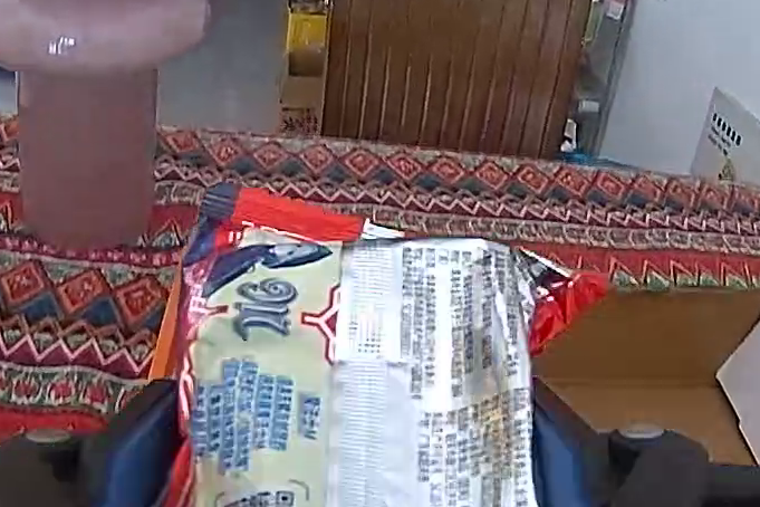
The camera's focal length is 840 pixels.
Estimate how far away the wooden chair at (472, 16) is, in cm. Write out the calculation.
Real size: about 37.9 cm
Opposite edges: (330, 0), (585, 29)
Size in pixels = sqrt((585 - 330)^2 + (29 - 0)^2) = 257 px
Distance = focal length * real size / size in pixels = 840 * 37.9 / 257 = 123.9 cm
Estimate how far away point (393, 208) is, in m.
0.610
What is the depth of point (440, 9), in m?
1.190
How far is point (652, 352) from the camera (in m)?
0.436
